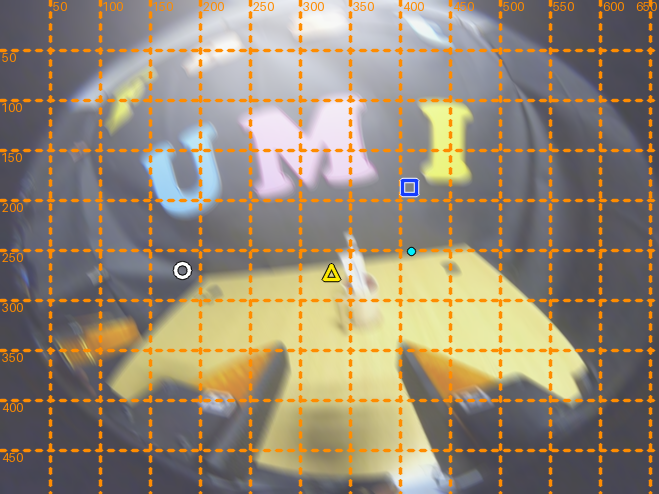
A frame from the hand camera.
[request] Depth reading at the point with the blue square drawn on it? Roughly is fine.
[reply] 634 millimeters.
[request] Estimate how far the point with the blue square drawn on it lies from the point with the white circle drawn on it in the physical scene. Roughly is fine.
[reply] 953 millimeters.
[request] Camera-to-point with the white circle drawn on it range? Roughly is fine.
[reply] 802 millimeters.
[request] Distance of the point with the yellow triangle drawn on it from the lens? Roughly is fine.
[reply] 770 millimeters.
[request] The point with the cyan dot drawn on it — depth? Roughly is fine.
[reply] 755 millimeters.
